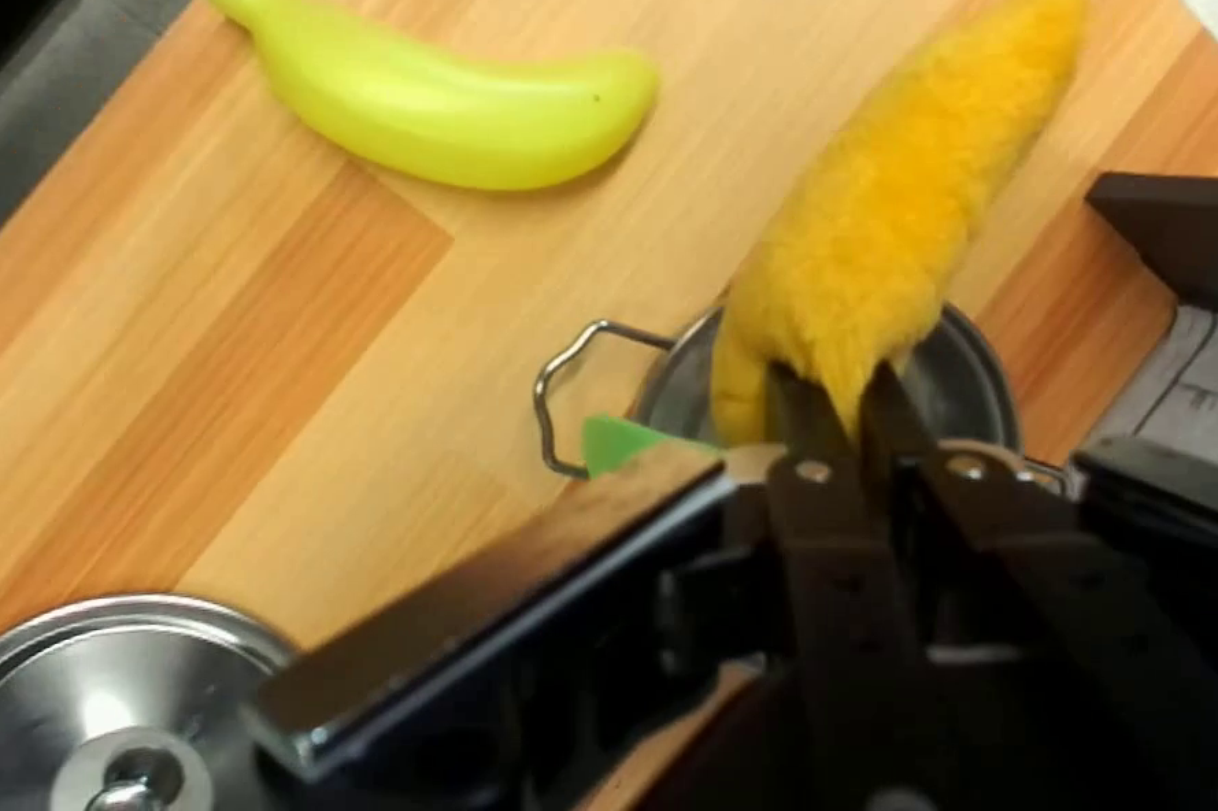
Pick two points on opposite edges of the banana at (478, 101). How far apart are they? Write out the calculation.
Actual size: about 8.3 cm
Endpoints: (250, 37), (627, 143)
Apparent size = sqrt((627 - 250)^2 + (143 - 37)^2) = 392 px
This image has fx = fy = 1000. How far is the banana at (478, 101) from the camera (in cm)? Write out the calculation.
Distance = focal length * actual size / apparent size = 1000 * 8.3 / 392 = 21.2 cm
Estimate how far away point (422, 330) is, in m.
0.244
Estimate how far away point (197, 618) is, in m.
0.238
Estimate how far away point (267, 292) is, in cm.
23.4
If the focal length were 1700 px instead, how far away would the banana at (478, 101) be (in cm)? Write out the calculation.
Distance = focal length * actual size / apparent size = 1700 * 8.3 / 392 = 36.0 cm
